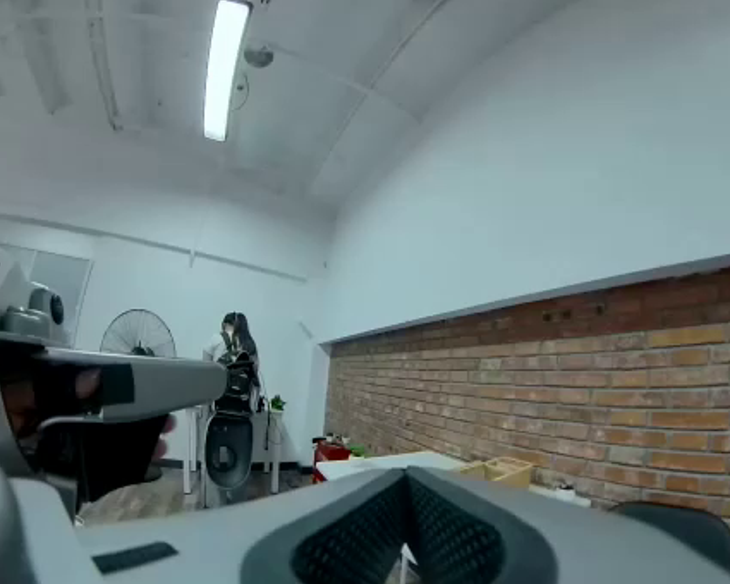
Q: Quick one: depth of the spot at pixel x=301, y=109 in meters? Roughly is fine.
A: 2.1 metres.
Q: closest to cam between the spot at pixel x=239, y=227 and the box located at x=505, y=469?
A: The box located at x=505, y=469.
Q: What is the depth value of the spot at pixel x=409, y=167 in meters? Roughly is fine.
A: 1.8 metres.
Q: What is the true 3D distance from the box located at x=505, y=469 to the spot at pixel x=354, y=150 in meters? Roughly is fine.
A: 2.7 metres.
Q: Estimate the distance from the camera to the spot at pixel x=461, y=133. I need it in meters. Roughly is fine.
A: 1.3 metres.
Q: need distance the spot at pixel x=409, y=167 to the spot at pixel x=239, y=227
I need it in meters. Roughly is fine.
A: 1.9 metres.
